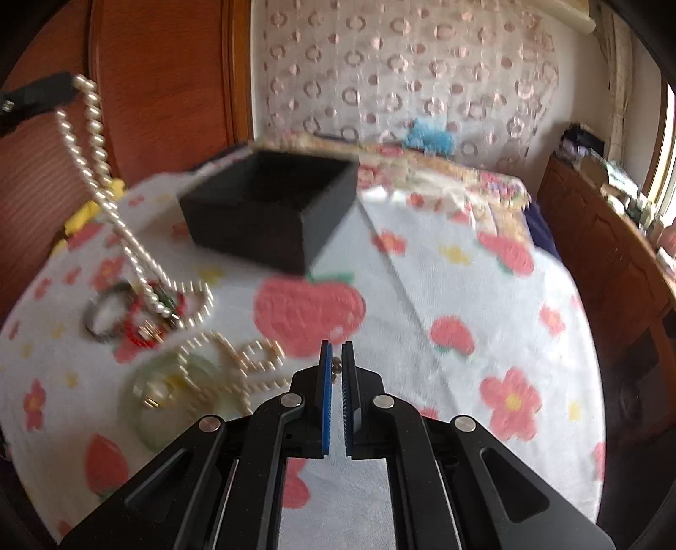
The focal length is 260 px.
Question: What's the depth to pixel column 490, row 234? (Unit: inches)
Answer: 10.2 in.

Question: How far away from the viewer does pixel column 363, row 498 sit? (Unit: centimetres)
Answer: 9.7 cm.

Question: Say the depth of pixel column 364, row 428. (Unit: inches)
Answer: 2.8 in.

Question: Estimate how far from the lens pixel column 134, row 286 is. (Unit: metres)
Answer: 0.184 m.

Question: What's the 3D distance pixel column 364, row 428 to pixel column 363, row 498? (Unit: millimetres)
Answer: 68 mm.

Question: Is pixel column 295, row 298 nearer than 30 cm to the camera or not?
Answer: Yes.

